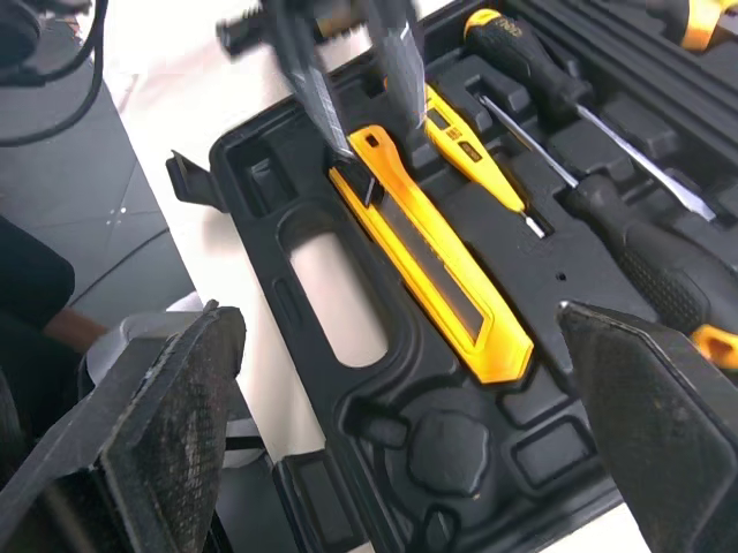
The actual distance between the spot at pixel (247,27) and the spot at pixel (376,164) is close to 7.7 cm.
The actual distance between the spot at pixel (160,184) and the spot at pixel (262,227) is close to 9.6 cm.
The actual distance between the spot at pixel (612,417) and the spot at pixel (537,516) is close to 6.2 cm.
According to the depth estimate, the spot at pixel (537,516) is 12.5 cm from the camera.
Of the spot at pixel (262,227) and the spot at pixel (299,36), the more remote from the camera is the spot at pixel (262,227).
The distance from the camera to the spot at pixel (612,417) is 8.0 cm.
